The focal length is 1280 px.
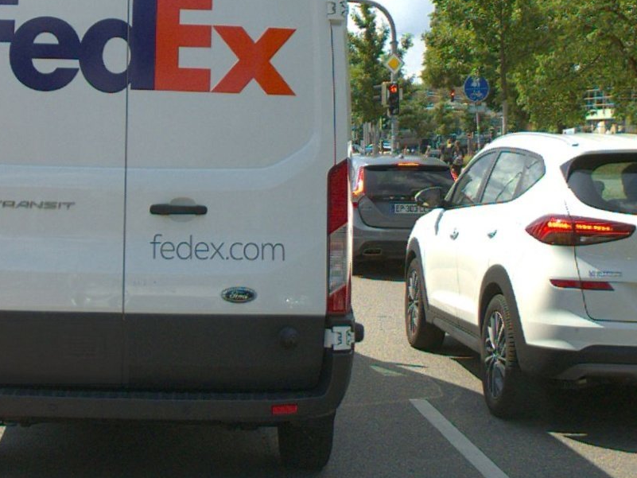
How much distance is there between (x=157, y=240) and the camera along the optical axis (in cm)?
525

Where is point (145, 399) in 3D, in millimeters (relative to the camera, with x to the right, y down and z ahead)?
(-696, 619, 5189)

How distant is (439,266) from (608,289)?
106 inches

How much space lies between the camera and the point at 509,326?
7.54m

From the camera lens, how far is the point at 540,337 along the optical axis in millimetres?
7316

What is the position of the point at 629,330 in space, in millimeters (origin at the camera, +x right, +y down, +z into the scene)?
(1639, 456, 7107)

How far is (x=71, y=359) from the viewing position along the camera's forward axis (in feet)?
17.1

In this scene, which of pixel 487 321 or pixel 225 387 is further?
pixel 487 321

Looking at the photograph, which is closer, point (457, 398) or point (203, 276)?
point (203, 276)

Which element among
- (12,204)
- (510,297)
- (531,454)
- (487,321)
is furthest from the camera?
(487,321)

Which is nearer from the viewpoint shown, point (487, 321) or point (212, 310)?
point (212, 310)

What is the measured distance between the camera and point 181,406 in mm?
5168

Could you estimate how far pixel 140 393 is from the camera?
526 cm

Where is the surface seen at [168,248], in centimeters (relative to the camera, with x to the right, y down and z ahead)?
(-62, 4, 527)

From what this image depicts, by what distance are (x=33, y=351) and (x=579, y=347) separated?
128 inches

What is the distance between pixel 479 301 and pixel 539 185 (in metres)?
1.16

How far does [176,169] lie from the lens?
529 cm

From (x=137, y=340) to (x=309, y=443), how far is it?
84cm

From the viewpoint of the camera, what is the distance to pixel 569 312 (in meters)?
7.21

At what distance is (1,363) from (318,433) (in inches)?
52.2

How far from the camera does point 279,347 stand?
523cm

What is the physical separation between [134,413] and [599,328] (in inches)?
117

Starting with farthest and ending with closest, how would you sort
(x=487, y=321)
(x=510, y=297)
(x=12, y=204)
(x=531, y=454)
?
(x=487, y=321), (x=510, y=297), (x=531, y=454), (x=12, y=204)
